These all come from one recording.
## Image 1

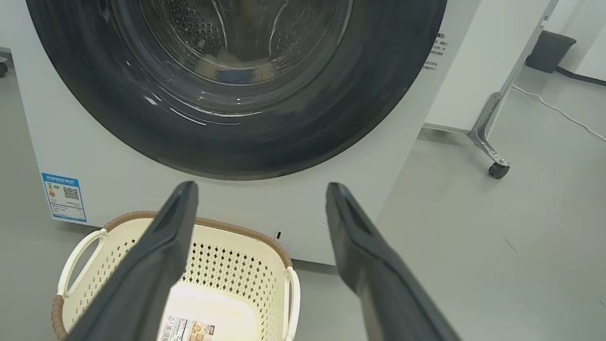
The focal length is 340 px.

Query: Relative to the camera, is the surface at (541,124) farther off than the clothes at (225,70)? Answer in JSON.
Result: {"result": true}
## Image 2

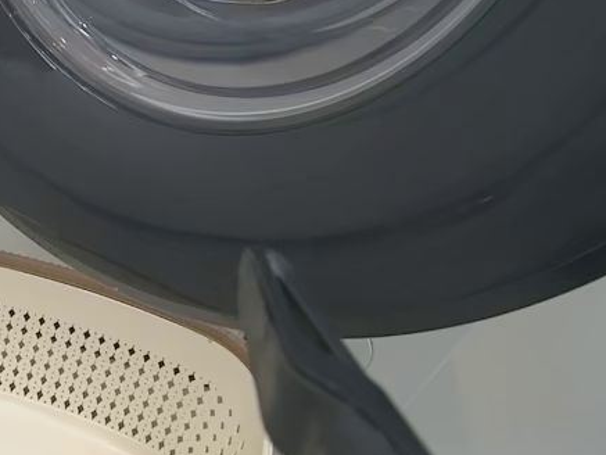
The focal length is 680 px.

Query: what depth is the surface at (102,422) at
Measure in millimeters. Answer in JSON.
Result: {"result_mm": 535}
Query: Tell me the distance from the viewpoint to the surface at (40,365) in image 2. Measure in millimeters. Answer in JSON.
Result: {"result_mm": 511}
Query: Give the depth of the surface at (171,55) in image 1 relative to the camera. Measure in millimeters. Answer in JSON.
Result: {"result_mm": 436}
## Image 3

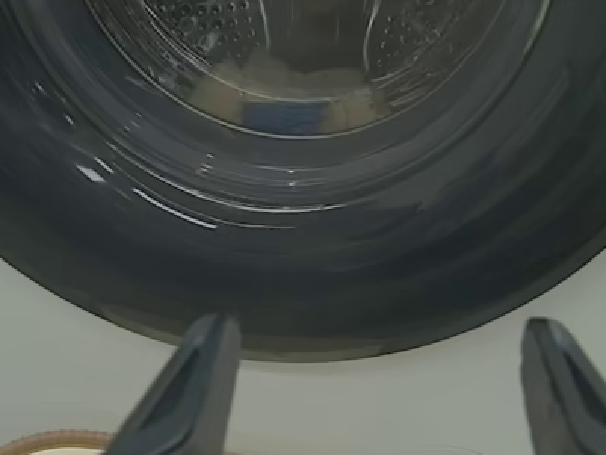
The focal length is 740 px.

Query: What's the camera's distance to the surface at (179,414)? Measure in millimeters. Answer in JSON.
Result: {"result_mm": 90}
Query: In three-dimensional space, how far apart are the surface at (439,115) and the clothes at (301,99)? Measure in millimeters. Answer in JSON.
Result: {"result_mm": 85}
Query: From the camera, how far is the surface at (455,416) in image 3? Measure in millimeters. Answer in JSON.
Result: {"result_mm": 523}
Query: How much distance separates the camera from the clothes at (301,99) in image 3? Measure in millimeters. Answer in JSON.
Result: {"result_mm": 454}
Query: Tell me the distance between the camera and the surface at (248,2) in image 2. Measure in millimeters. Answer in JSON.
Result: {"result_mm": 415}
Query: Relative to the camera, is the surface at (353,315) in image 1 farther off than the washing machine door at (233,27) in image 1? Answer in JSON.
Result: {"result": true}
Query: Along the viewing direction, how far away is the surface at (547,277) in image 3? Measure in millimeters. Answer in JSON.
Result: {"result_mm": 409}
